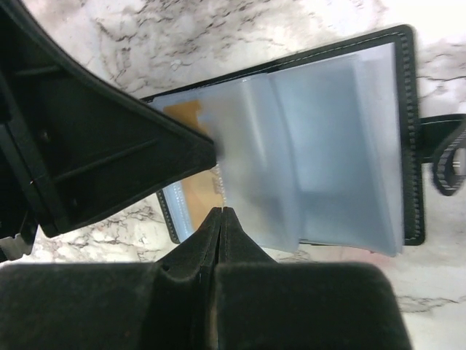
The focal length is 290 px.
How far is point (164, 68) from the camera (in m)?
0.173
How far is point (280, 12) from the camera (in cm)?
13.8
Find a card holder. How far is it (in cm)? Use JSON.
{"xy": [317, 133], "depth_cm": 13.6}
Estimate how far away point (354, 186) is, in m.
0.137
